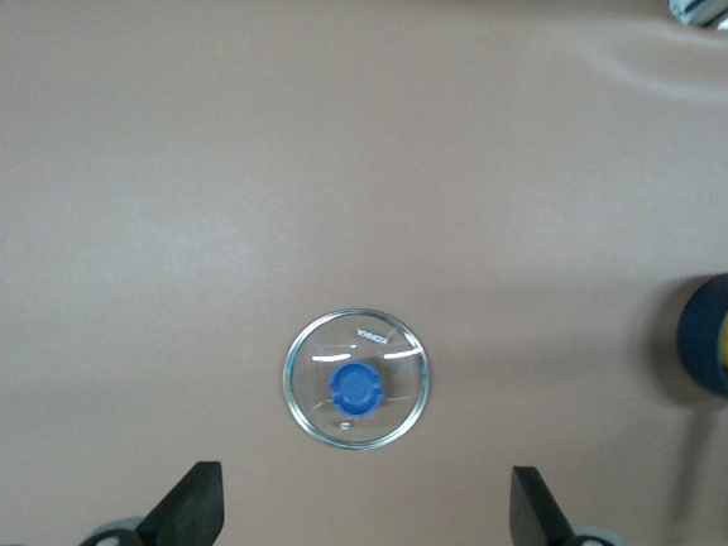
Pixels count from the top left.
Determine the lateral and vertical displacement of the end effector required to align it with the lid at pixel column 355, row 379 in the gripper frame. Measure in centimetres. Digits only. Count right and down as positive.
[-3.7, 4.9]

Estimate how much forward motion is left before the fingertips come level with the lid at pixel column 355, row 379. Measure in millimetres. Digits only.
372

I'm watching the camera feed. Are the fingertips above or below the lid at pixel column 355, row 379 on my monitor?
below

